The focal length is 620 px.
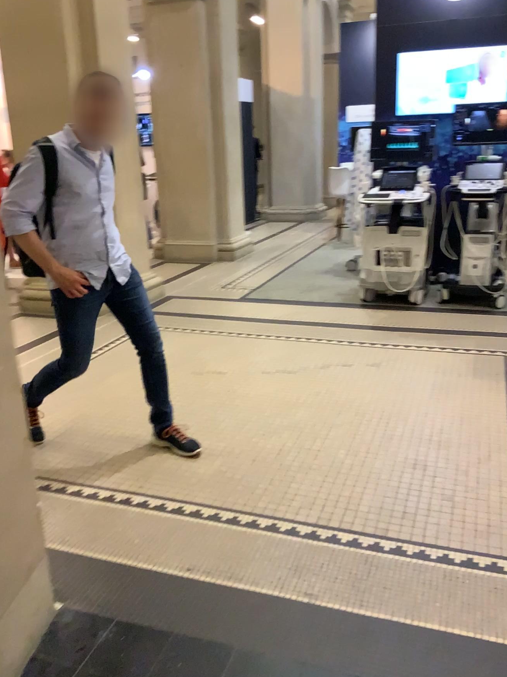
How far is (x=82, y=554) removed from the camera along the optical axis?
2263mm

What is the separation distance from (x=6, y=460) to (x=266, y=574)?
0.96 meters

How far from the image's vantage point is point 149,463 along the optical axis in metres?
2.89

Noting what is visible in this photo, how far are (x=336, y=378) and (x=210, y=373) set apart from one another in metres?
0.81

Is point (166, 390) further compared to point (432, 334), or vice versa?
point (432, 334)

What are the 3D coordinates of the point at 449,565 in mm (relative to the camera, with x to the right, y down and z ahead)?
(671, 776, 2146)

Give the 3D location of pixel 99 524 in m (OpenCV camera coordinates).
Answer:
(-0.60, 0.73, 2.45)

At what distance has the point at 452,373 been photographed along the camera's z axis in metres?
3.89

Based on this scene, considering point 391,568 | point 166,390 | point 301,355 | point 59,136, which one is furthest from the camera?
point 301,355

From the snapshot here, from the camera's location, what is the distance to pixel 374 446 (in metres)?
2.99

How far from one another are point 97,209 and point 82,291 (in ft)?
1.18

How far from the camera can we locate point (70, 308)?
107 inches

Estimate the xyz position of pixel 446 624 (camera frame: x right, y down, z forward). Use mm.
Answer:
(580, 855, 1884)

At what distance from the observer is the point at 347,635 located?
185cm

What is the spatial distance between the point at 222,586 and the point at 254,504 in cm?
50

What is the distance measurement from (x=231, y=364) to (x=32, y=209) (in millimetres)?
1937

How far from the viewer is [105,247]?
2.79 m

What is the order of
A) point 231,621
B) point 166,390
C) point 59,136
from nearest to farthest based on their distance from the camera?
point 231,621 < point 59,136 < point 166,390

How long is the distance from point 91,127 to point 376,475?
1900mm

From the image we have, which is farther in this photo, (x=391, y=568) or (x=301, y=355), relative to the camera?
(x=301, y=355)

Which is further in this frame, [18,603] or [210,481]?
[210,481]

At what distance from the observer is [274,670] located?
176 cm

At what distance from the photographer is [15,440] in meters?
1.70
